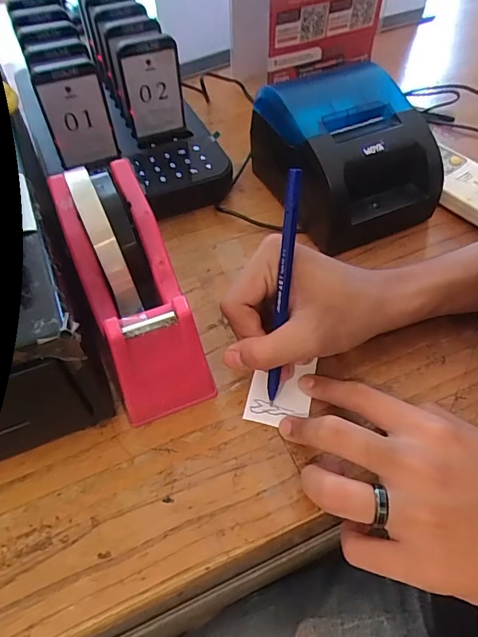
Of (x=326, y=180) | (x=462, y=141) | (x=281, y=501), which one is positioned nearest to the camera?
(x=281, y=501)

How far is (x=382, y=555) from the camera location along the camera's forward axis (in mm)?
213

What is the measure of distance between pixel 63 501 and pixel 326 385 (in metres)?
0.17

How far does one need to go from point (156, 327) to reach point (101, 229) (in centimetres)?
7.0

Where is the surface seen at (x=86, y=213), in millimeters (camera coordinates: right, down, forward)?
(-86, -59, 246)

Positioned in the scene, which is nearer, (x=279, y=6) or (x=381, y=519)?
(x=381, y=519)

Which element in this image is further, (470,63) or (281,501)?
(470,63)

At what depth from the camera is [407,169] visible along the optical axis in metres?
0.35

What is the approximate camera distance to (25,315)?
20.0 centimetres

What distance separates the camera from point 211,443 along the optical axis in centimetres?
26.6

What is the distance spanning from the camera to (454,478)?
210 millimetres

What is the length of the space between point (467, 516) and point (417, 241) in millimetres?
234

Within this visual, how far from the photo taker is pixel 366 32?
0.53 meters

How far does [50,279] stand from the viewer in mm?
216

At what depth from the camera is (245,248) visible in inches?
14.44

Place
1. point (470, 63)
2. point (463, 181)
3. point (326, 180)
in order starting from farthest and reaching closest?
point (470, 63) → point (463, 181) → point (326, 180)

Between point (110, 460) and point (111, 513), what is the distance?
30mm

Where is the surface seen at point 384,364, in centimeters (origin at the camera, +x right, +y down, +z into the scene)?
(9.9, 3.1, 29.8)

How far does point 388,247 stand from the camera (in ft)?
1.20

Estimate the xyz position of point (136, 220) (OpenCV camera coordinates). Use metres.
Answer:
(-0.065, -0.062, 0.280)

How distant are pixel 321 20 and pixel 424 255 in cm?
32.2

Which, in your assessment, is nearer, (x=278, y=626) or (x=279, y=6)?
(x=278, y=626)

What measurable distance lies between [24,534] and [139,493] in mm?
63
